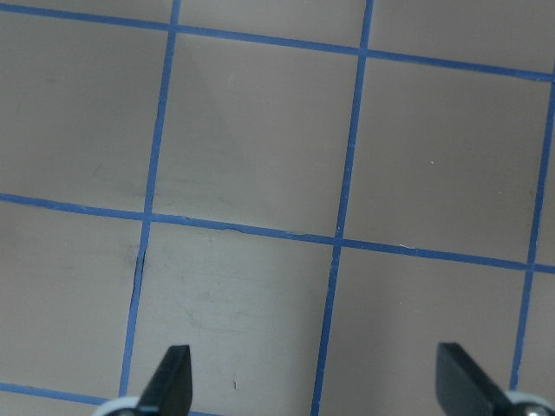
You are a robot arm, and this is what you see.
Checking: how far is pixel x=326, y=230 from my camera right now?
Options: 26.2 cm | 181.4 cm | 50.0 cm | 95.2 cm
50.0 cm
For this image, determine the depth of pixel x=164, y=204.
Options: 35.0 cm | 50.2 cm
50.2 cm
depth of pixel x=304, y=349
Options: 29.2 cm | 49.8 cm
49.8 cm
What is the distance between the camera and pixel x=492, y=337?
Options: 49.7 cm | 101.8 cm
49.7 cm
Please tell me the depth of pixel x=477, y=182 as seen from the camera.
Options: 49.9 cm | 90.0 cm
49.9 cm
